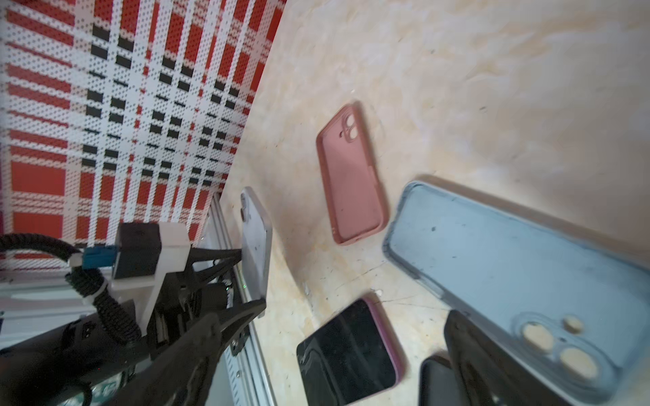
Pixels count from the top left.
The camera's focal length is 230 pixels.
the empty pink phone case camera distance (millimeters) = 269
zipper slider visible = False.
